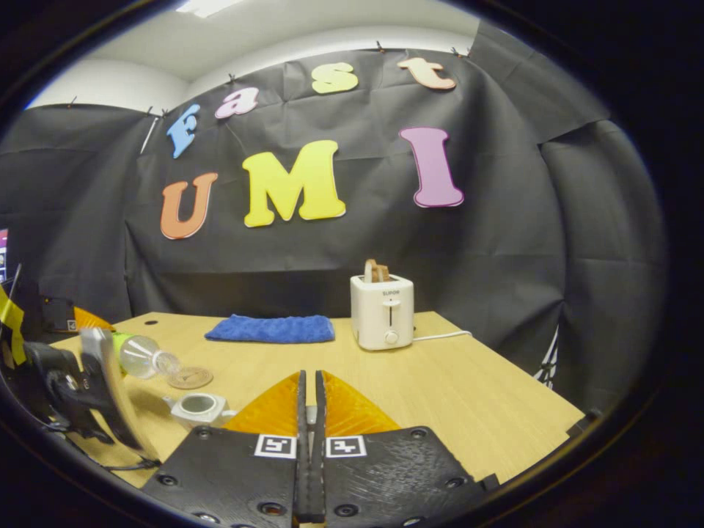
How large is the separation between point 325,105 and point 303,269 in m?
0.716

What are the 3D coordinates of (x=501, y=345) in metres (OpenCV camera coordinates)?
(0.511, 0.293, 0.609)

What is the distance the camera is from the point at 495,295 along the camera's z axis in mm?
617

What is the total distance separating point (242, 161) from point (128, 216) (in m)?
0.716

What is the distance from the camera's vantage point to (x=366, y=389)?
0.321 meters

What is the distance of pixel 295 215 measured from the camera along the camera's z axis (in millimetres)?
709

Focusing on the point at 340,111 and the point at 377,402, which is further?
the point at 340,111

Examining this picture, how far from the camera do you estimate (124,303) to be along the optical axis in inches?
28.17

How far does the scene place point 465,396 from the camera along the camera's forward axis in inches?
10.35

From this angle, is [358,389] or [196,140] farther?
[196,140]

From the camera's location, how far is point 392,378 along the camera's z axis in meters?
0.352

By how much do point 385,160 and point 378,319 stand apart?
52.6 centimetres

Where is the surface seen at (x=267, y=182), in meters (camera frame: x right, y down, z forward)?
(-0.281, -0.321, 0.720)

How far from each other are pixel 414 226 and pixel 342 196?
0.237 metres

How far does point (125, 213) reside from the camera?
739 millimetres

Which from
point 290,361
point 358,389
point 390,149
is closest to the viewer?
point 358,389

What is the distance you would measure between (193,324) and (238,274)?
0.257 metres

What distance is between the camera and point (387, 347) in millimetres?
463

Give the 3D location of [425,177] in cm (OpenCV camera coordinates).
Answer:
(22.0, -28.1, 60.8)

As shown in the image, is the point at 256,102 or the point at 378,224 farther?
the point at 256,102

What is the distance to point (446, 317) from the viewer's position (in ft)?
2.215

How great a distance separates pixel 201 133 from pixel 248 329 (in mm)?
1026

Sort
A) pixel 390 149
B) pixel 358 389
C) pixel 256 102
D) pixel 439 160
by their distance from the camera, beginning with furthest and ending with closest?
pixel 256 102
pixel 390 149
pixel 439 160
pixel 358 389
